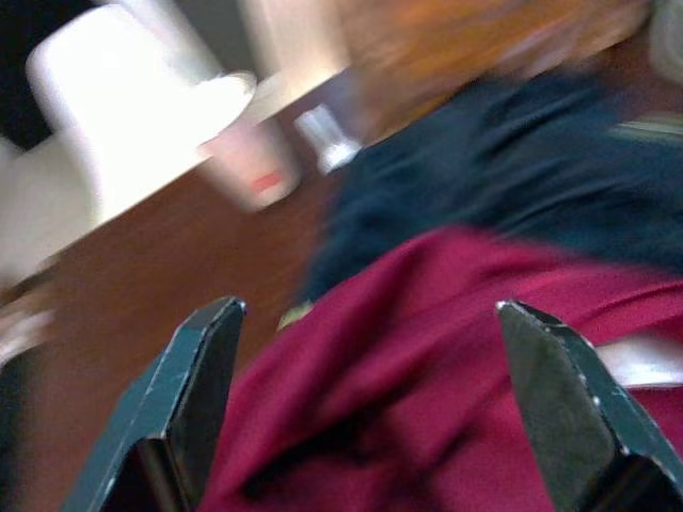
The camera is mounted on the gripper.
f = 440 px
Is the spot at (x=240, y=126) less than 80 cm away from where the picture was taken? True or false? true
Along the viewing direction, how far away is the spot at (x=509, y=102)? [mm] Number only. 267
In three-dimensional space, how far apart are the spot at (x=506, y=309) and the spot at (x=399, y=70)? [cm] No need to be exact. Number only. 21
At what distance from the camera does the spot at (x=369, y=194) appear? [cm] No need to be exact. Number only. 31
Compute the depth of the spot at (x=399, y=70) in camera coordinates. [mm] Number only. 271
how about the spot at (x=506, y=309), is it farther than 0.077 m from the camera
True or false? true
